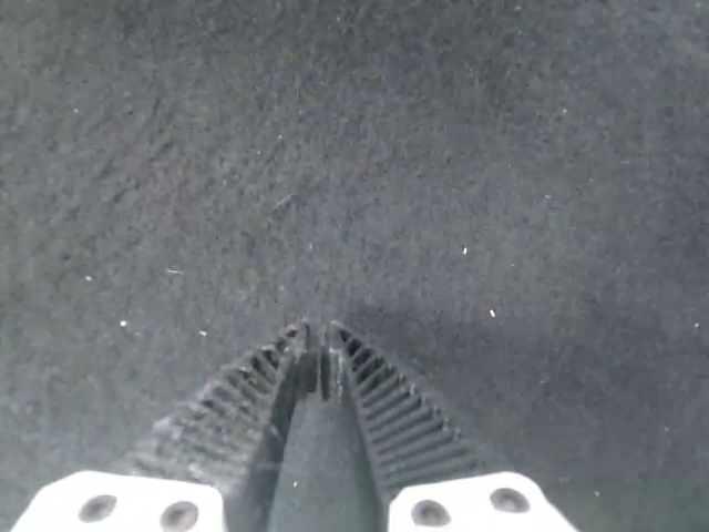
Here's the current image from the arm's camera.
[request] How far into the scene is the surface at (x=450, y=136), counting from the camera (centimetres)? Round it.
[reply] 14 cm
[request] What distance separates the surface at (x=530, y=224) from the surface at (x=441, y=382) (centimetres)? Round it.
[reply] 5 cm
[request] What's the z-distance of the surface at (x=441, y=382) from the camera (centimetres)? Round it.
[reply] 14 cm
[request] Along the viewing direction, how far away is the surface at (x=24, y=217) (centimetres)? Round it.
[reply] 14 cm
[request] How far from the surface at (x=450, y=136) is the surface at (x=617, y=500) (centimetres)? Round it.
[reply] 11 cm
